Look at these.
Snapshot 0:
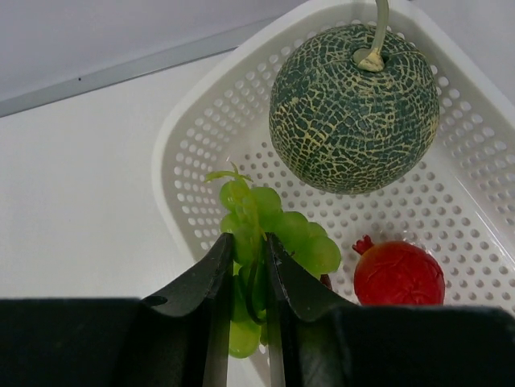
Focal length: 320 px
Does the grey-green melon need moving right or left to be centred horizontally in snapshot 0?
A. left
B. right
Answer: A.
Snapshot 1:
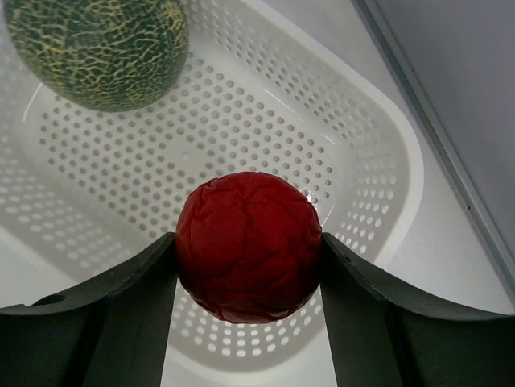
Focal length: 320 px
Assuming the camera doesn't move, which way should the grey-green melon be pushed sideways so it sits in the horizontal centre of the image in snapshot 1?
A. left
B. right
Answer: B.
